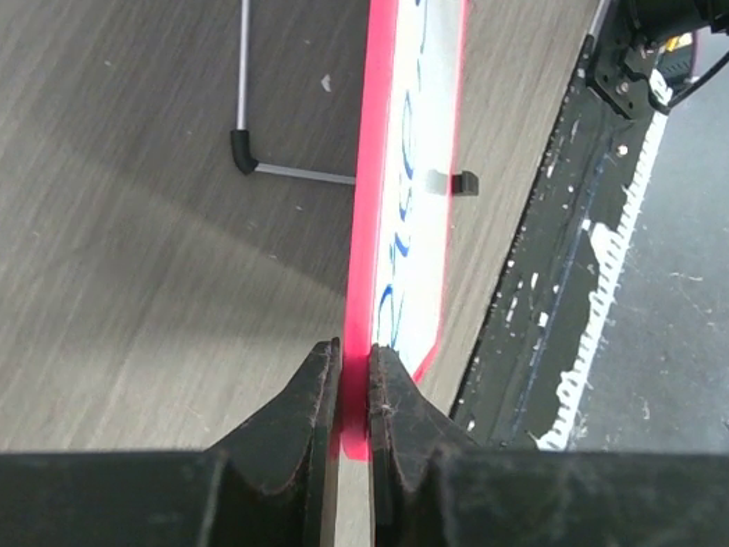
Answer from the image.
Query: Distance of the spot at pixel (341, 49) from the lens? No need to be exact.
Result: 0.39 metres
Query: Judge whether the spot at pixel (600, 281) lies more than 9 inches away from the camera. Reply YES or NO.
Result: YES
